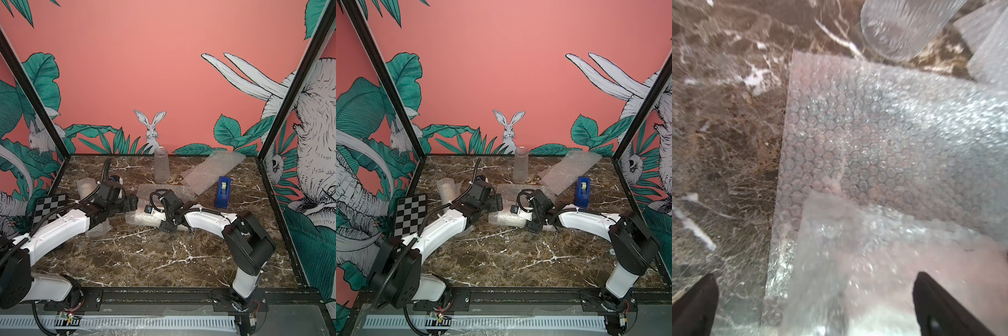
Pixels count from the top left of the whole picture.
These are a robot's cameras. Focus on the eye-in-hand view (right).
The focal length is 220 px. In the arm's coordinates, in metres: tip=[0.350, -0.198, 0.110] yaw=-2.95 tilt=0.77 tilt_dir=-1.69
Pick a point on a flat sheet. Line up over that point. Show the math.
Flat sheet: at (914, 139)
Going straight down, the gripper lands at: (782, 254)
Gap right in the image ≈ 0.140 m
Gap up in the image ≈ 0.105 m
Image right, in the arm's axes = (cos(yaw), sin(yaw)) = (cos(-2.95), sin(-2.95)) = (-0.982, -0.190)
Image up, in the arm's axes = (-sin(yaw), cos(yaw)) = (0.190, -0.982)
Move = gap right * image right + gap up * image up = 0.140 * (-0.982, -0.190) + 0.105 * (0.190, -0.982) = (-0.118, -0.130) m
Target = tip + move = (0.350, -0.198) + (-0.118, -0.130) = (0.232, -0.328) m
Distance to move = sqrt((-0.118)^2 + (-0.130)^2) = 0.176 m
Lined up already (within 0.02 m)? 0.176 >= 0.02, so no
